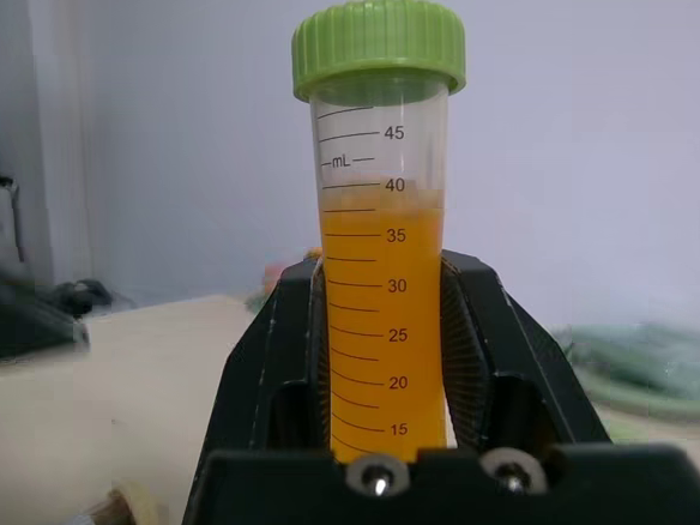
**Question:** closer one? point (347,108) / point (629,370)
[A] point (347,108)
[B] point (629,370)
**Answer:** A

**Question:** Please tell me whether point (313,50) or point (221,8) is farther from the camera.
[A] point (221,8)
[B] point (313,50)
**Answer:** A

**Question:** Tell me the distance between the camera and point (270,333).
[A] 3.4 cm
[B] 4.9 cm
[C] 7.0 cm
**Answer:** C

**Question:** Compute the depth of point (243,356) in camera coordinates.
[A] 9.8 cm
[B] 14.3 cm
[C] 6.7 cm
[D] 4.6 cm
**Answer:** C

**Question:** Distance of point (358,110) from the lens?
[A] 7.9 cm
[B] 16.8 cm
[C] 35.7 cm
[D] 75.8 cm
**Answer:** A

